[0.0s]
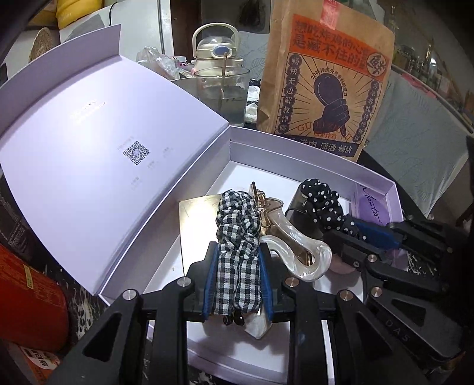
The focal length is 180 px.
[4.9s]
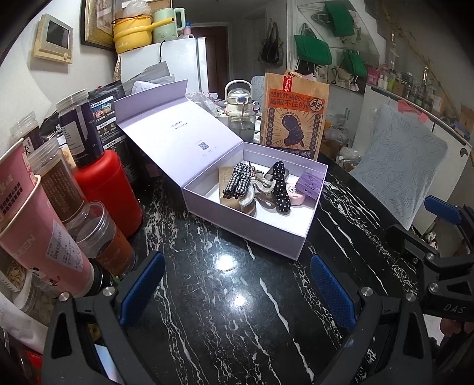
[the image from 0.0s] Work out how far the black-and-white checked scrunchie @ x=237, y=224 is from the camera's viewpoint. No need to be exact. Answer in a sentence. I'd say 117 mm.
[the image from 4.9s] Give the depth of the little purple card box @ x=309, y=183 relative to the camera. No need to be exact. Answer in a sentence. It's about 342 mm away.
